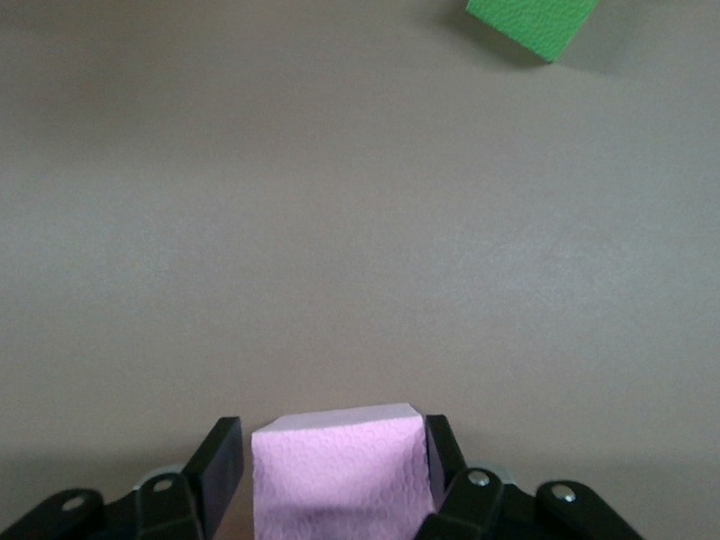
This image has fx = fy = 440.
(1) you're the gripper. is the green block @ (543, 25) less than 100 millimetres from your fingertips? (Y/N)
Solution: N.
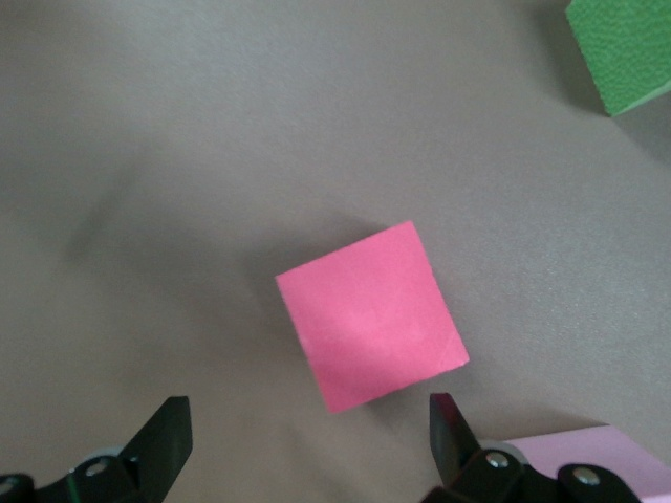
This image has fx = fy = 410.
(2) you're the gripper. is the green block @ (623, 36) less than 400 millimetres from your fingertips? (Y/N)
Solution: Y.
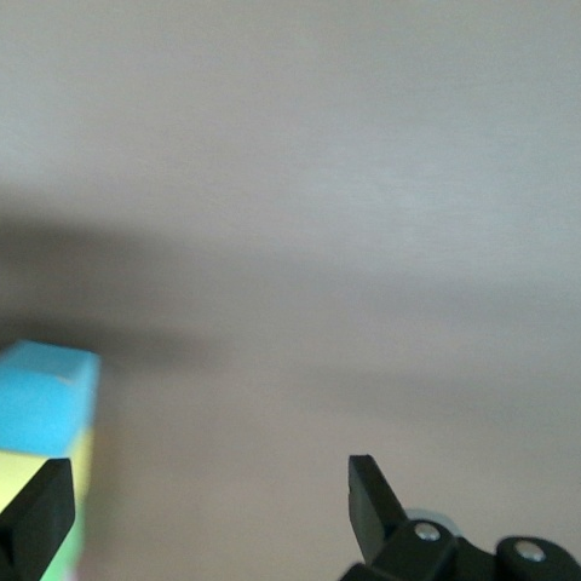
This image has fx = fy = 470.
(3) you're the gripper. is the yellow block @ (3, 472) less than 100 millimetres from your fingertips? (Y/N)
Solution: N.
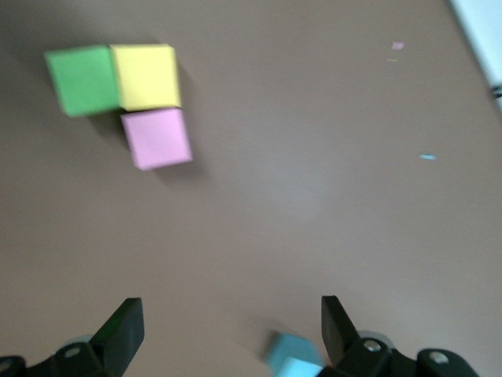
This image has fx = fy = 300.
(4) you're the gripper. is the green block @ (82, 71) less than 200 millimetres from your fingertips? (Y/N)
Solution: N.
